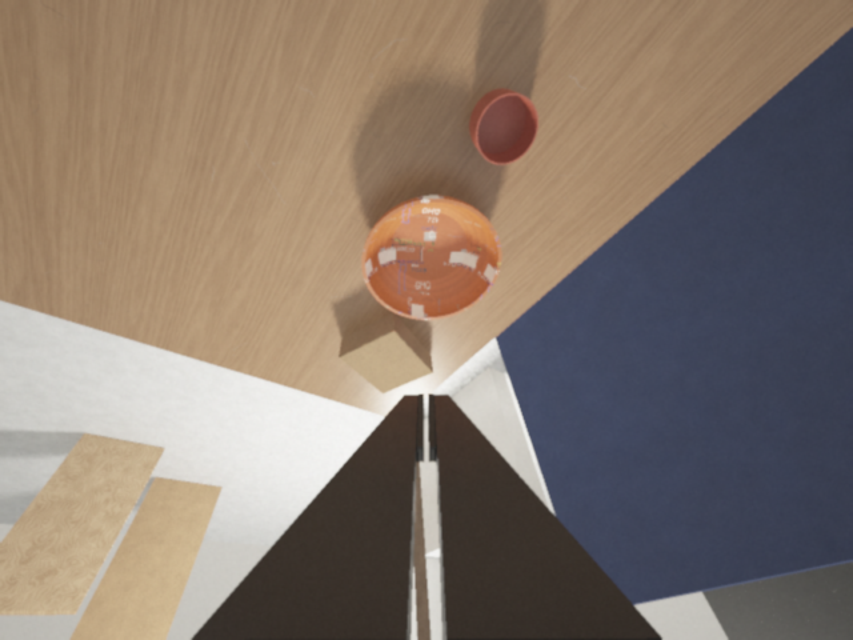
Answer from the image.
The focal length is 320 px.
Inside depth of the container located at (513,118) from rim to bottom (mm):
24
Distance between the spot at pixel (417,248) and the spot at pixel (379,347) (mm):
115
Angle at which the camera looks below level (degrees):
48
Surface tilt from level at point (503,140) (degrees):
1
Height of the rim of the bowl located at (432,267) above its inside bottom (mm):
33
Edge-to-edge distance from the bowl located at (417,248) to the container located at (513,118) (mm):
32
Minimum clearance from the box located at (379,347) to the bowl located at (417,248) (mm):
27
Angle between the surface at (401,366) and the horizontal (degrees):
0
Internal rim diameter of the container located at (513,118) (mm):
41
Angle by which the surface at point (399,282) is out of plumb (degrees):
47
